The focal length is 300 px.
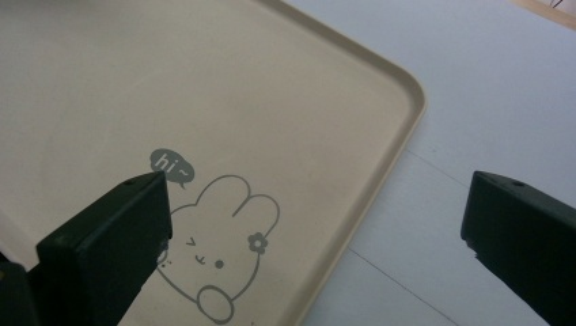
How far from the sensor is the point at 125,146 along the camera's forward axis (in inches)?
7.44

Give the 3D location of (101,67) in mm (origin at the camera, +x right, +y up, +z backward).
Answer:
(-138, 71, -218)

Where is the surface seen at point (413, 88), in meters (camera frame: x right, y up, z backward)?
(0.104, 0.061, -0.243)

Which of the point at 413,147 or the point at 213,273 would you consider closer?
the point at 213,273

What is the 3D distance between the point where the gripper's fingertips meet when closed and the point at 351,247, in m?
0.084

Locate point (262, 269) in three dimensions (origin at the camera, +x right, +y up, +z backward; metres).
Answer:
(-0.014, -0.059, -0.164)

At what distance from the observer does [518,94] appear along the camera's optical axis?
0.271 meters

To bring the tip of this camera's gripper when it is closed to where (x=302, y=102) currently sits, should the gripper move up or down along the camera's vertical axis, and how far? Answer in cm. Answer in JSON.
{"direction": "up", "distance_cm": 5.3}

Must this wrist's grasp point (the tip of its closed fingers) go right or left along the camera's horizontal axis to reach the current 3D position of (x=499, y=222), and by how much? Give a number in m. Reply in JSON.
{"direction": "right", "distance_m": 0.049}

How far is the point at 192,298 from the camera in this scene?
15.3 centimetres

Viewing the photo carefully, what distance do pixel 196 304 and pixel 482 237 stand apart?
5.25 inches

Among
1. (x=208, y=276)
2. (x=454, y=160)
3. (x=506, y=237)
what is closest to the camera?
(x=506, y=237)

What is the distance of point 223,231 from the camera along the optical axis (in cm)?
17.1

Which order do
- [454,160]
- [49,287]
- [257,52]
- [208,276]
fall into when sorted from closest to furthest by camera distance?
[49,287] < [208,276] < [454,160] < [257,52]

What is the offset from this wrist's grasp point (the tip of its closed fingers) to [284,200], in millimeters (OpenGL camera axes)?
(-11, -17, -73)

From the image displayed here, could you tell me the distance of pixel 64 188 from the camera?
17.1 cm

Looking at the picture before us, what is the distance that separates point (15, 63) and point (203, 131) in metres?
0.144

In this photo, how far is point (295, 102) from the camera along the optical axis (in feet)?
0.738

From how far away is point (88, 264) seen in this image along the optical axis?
2.27 inches

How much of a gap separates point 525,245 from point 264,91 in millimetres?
187

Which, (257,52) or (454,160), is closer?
(454,160)

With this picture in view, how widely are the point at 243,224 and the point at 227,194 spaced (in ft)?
0.071

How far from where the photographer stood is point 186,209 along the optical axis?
0.175 metres

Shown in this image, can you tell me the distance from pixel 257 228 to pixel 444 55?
9.69 inches

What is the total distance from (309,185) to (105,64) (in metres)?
0.176

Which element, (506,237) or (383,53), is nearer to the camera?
(506,237)

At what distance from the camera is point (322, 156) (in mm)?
205
